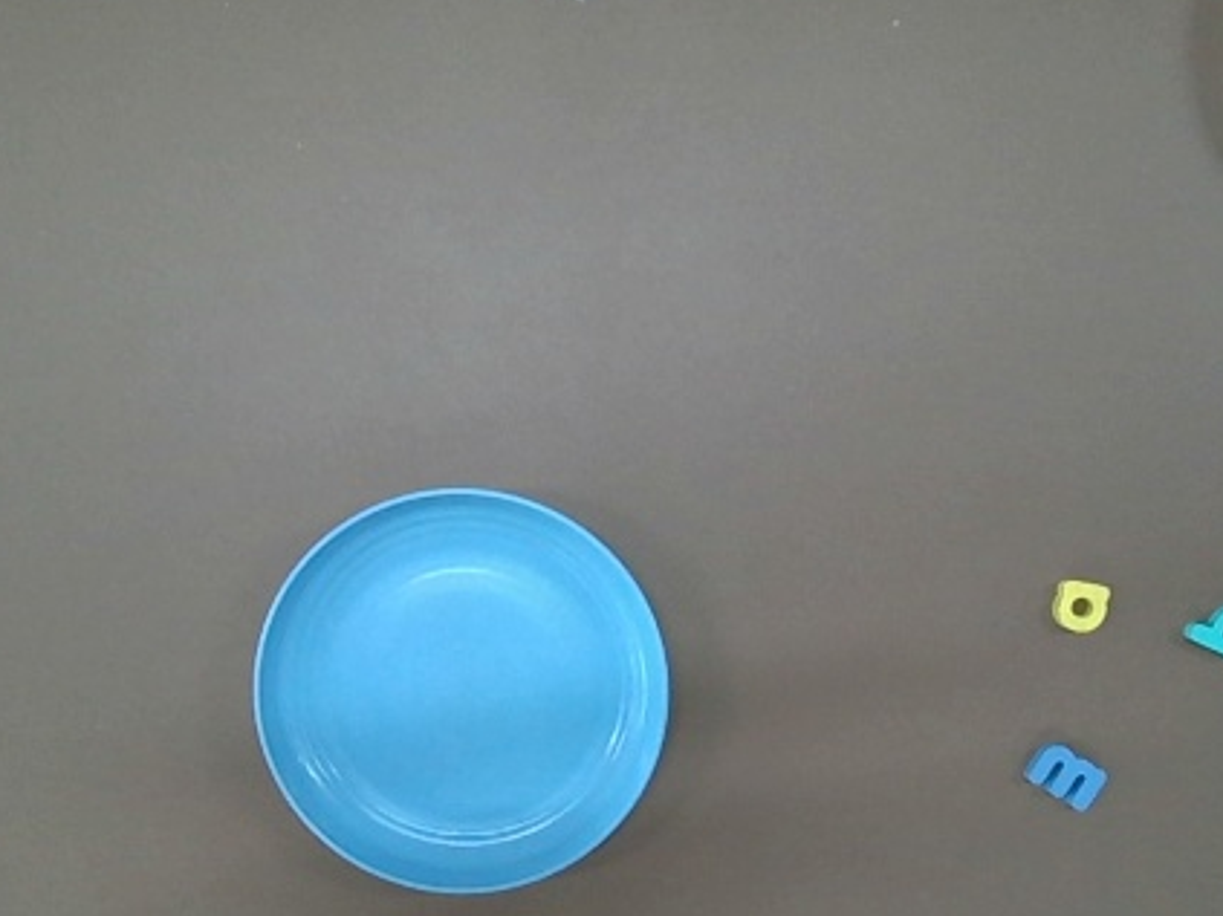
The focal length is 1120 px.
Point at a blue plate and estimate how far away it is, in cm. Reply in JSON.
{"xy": [464, 654], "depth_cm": 55.2}
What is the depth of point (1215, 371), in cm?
54.8
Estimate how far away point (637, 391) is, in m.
0.54
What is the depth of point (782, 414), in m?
0.55
